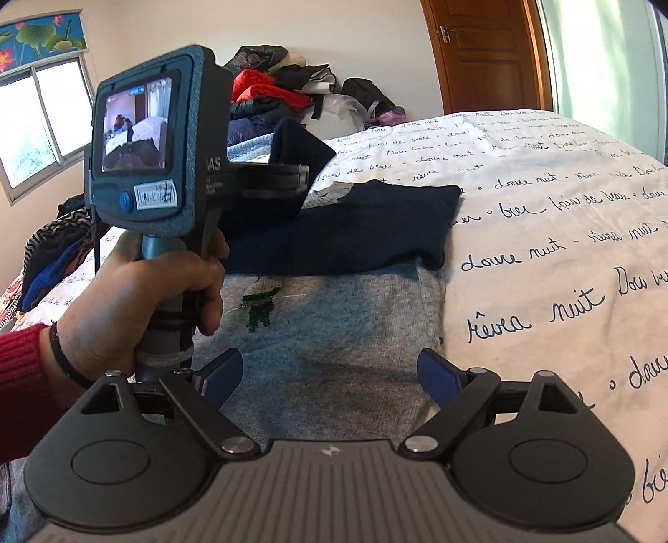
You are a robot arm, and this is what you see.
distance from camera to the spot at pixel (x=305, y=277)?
~26 cm
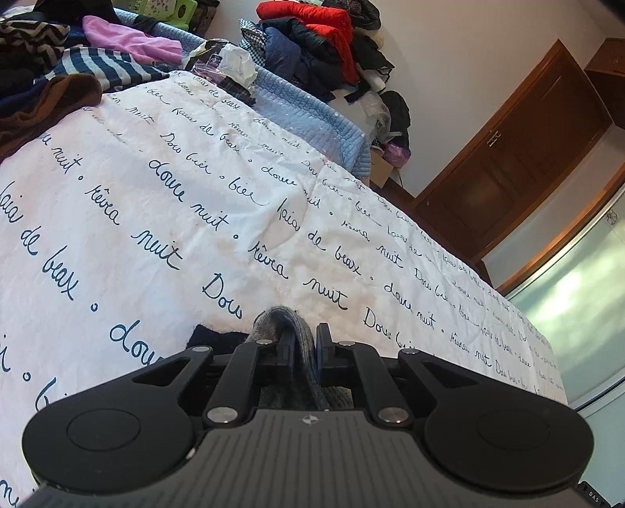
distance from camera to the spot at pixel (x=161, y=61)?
~46 cm
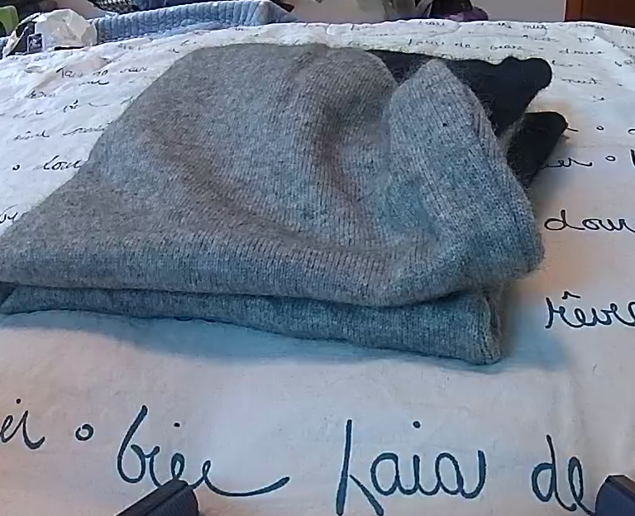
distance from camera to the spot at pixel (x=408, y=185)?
~17 cm
